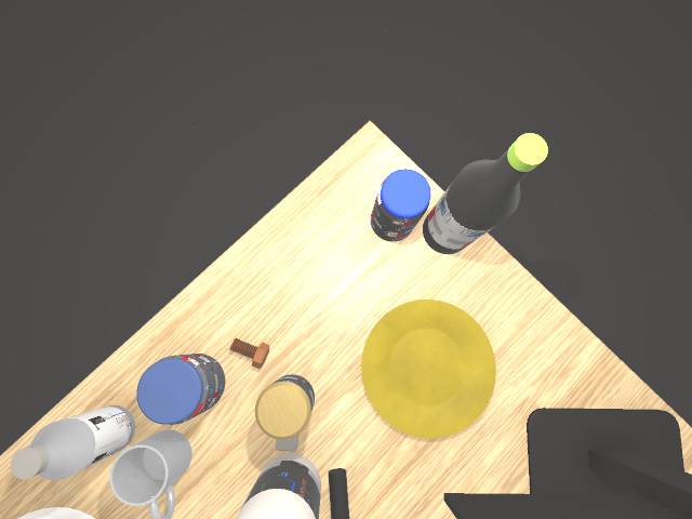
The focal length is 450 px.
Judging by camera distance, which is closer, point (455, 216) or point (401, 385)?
point (455, 216)

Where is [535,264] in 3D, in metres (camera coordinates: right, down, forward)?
(0.567, 0.015, 1.347)

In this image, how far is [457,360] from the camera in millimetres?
659

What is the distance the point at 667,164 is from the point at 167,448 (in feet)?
5.23

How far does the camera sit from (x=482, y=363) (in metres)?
0.65

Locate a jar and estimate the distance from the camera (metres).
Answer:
(400, 204), 0.558 metres

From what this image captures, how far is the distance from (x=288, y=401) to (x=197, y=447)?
19.9cm

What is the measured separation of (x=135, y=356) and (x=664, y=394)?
1396 mm

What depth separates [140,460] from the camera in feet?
2.01

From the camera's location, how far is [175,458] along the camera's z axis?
0.57 meters

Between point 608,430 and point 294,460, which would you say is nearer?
point 294,460

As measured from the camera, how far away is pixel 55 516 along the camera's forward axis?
0.59 metres

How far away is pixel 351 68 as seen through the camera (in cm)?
144.4

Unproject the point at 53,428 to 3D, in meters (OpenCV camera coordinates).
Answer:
(-0.325, 0.188, 0.500)

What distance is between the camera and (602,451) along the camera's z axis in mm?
626

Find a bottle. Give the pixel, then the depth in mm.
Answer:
[481, 196], 480 mm

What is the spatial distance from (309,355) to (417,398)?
16.8cm

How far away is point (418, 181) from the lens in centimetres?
56.4

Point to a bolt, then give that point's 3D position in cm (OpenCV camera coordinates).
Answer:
(251, 351), at (-13.3, 13.0, 63.3)
